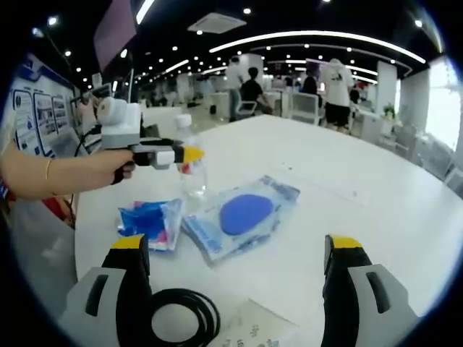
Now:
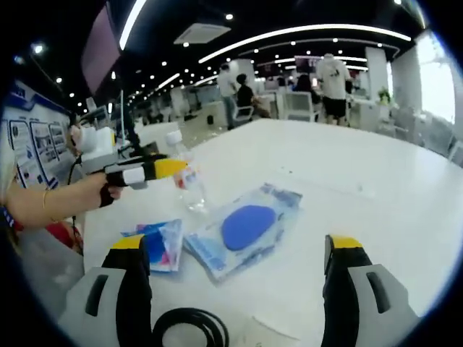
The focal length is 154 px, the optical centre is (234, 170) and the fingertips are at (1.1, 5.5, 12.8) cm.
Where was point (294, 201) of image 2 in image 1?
[292, 195]
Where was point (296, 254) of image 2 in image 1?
[291, 245]
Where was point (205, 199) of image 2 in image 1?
[206, 184]
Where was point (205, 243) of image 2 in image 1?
[202, 226]
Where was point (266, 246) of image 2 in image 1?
[262, 234]
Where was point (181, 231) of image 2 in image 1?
[180, 211]
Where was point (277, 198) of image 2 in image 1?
[276, 190]
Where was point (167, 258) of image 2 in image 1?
[165, 236]
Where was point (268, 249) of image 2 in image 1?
[264, 237]
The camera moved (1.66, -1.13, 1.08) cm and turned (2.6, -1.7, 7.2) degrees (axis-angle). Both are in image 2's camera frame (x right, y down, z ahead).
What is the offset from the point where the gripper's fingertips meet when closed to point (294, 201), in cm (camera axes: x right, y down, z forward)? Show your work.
Match in image 1: (292, 195)
Lens distortion: small
Corrected for the turn = (292, 195) rotated by (-2.6, 1.7, -7.2) degrees = (301, 195)
Disparity in x = 301 - 294 = 7 px, too small to triangulate
Depth: about 27.4 cm
Right of the camera: about 11.4 cm
Down from the camera: about 5.9 cm
From the fingertips = (right, down, depth) - fingertips = (11.4, 5.9, 27.4) - (1.1, 5.5, 12.8) = (10.3, 0.4, 14.6) cm
Would closing now pinch that exact spot? no
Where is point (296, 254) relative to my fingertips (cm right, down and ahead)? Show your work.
Match in image 1: (291, 245)
Lens distortion: too large to triangulate
Depth: about 19.5 cm
Right of the camera: about 9.5 cm
Down from the camera: about 12.8 cm
From the fingertips = (right, down, depth) - fingertips = (9.5, 12.8, 19.5) - (1.1, 5.5, 12.8) = (8.4, 7.3, 6.7) cm
Would closing now pinch that exact spot? no
